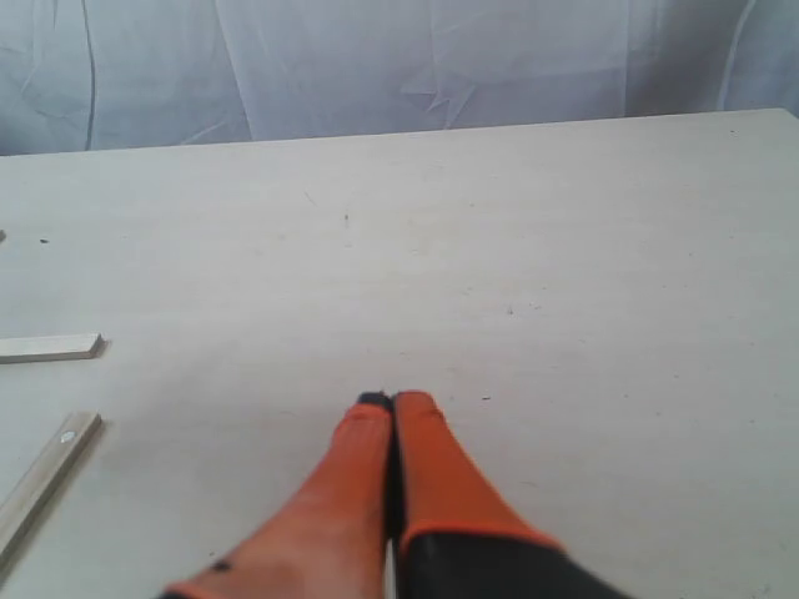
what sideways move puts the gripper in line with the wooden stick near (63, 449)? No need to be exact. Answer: 18 centimeters to the left.
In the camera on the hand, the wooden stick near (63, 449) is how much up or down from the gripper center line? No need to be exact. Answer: 14 centimeters down.
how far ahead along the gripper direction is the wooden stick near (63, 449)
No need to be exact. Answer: 19 centimeters.
